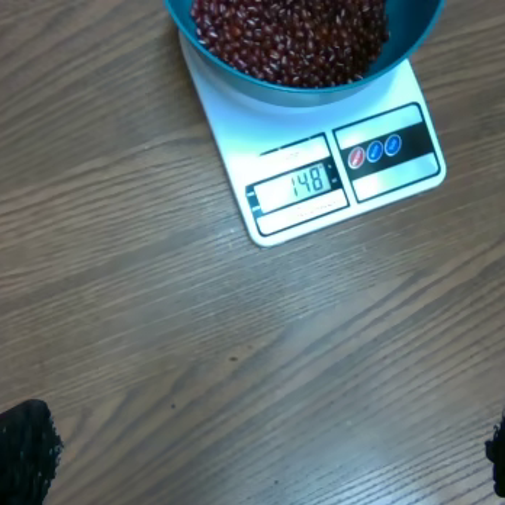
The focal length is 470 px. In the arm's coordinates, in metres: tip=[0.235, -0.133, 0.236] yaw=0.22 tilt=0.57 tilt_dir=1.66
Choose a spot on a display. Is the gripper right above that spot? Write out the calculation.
Display: at (299, 186)
Spot straight below the gripper: (254, 347)
Error right in the picture ≈ 0.028 m
Error up in the picture ≈ 0.114 m
Picture right, in the arm's axes = (cos(yaw), sin(yaw)) = (cos(0.22), sin(0.22)) = (0.976, 0.218)
Picture up, in the arm's axes = (-sin(yaw), cos(yaw)) = (-0.218, 0.976)
Move = error right × picture right + error up × picture up = 0.028 × (0.976, 0.218) + 0.114 × (-0.218, 0.976) = (0.002, 0.117) m
New position = tip + move = (0.235, -0.133) + (0.002, 0.117) = (0.237, -0.016) m
Distance to move = √(0.002² + 0.117²) = 0.117 m
Lined up (within 0.02 m)? 0.117 ≥ 0.02, so no
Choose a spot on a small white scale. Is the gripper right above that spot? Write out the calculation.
Small white scale: at (324, 161)
Spot straight below the gripper: (254, 347)
Error right in the picture ≈ 0.046 m
Error up in the picture ≈ 0.131 m
Picture right, in the arm's axes = (cos(yaw), sin(yaw)) = (cos(0.22), sin(0.22)) = (0.976, 0.218)
Picture up, in the arm's axes = (-sin(yaw), cos(yaw)) = (-0.218, 0.976)
Move = error right × picture right + error up × picture up = 0.046 × (0.976, 0.218) + 0.131 × (-0.218, 0.976) = (0.016, 0.138) m
New position = tip + move = (0.235, -0.133) + (0.016, 0.138) = (0.251, 0.005) m
Distance to move = √(0.016² + 0.138²) = 0.139 m
Lined up (within 0.02 m)? 0.139 ≥ 0.02, so no
